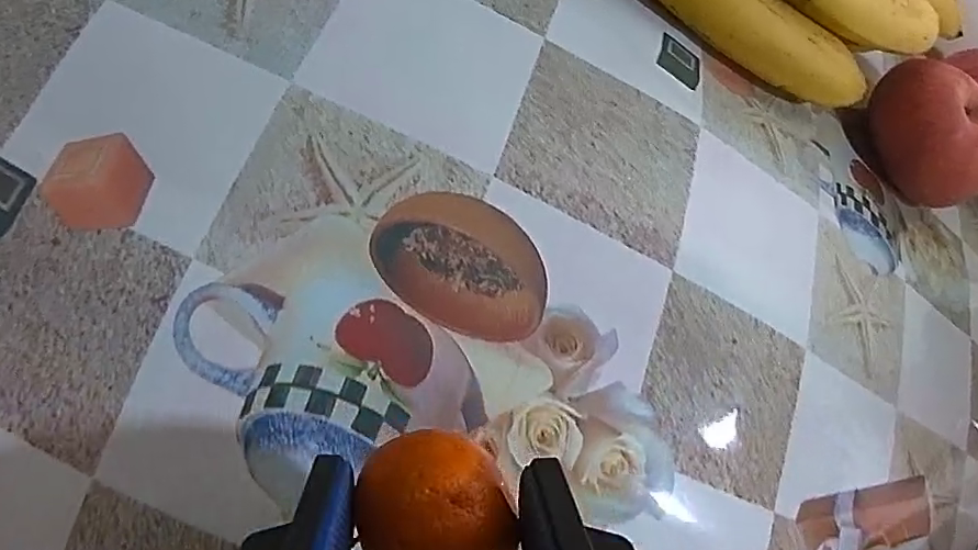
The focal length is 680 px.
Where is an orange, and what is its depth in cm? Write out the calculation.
Position in the image: (438, 531)
Opposite edges: (363, 548), (503, 495)
Size in the image = sqrt((503 - 363)**2 + (548 - 495)**2) = 150 px
True size ~ 2.6 cm
Distance from the camera = focal length * true size / size in the image = 680 * 2.6 / 150 = 11.8 cm
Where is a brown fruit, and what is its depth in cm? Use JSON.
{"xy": [932, 120], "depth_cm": 23.3}
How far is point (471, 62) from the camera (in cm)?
20.7
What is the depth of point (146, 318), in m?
0.158
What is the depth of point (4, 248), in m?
0.150
